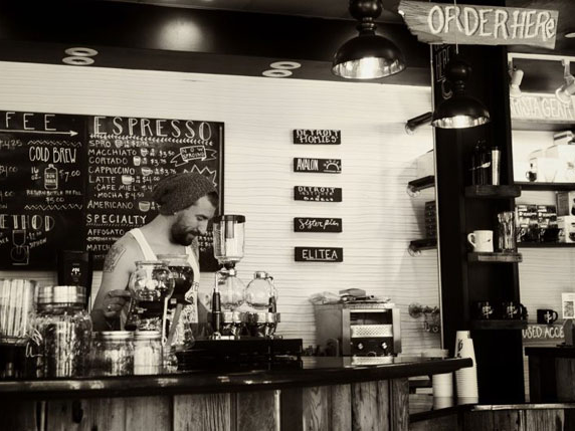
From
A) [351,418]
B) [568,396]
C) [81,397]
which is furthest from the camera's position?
[568,396]

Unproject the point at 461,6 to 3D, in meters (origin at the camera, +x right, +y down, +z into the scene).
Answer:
(1.02, -1.22, 4.77)

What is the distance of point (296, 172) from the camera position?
20.9ft

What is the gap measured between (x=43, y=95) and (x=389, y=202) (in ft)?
9.10

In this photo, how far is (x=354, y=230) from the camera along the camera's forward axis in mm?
6481

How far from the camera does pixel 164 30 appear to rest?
5.62 metres

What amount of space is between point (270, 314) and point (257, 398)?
80cm

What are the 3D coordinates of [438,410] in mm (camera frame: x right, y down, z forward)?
(771, 994, 4167)

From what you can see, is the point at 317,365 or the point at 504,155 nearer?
the point at 317,365

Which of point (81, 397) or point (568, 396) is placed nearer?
point (81, 397)

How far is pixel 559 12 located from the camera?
5672 mm

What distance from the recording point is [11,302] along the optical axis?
2286 millimetres

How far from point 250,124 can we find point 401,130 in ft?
4.15

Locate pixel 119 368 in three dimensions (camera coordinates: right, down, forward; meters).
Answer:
(-0.48, 0.43, 2.32)

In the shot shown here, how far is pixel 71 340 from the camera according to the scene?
2.32 meters

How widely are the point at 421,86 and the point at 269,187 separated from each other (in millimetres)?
1572

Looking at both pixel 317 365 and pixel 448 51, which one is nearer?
pixel 317 365

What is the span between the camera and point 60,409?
2.13 metres

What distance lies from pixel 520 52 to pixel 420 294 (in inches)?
81.5

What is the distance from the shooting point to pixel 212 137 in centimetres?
619

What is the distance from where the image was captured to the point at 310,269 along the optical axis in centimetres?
635

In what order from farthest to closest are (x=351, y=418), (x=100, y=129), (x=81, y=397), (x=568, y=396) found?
(x=100, y=129) → (x=568, y=396) → (x=351, y=418) → (x=81, y=397)

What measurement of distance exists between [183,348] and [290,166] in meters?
3.89
